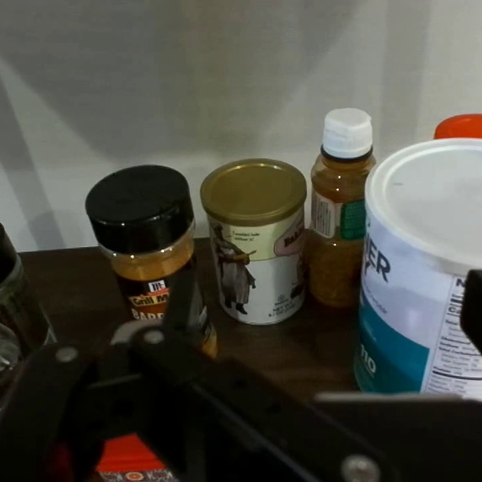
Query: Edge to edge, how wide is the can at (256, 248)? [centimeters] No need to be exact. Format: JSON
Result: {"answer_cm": 6}
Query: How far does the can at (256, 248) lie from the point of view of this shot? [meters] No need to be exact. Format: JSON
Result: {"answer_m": 0.31}
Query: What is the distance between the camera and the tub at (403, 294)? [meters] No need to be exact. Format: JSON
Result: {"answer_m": 0.23}
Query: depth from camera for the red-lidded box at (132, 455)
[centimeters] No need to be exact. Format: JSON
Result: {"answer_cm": 21}
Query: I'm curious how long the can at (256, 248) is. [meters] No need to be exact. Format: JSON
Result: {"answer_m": 0.12}
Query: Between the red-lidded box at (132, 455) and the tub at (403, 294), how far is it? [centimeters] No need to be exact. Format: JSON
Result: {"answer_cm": 14}
